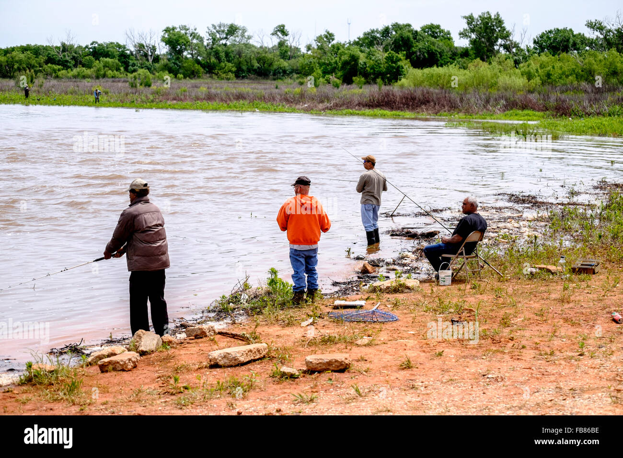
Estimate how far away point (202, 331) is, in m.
7.531
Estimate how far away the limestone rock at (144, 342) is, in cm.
701.2
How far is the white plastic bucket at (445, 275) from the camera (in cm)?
937.5
